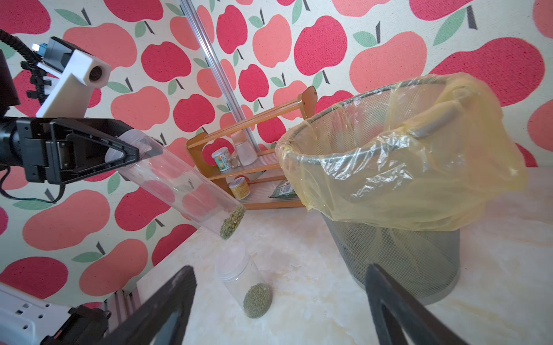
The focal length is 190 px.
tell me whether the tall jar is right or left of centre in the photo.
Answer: left
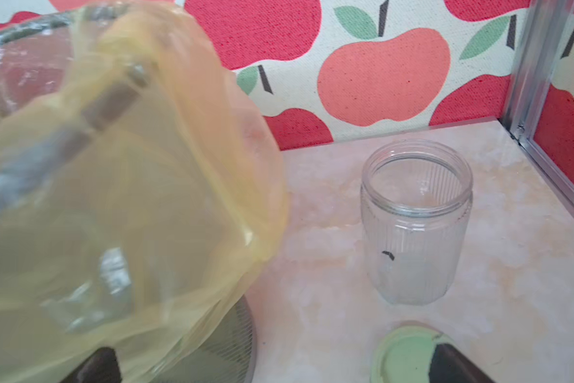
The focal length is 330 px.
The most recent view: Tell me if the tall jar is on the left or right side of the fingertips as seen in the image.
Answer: right
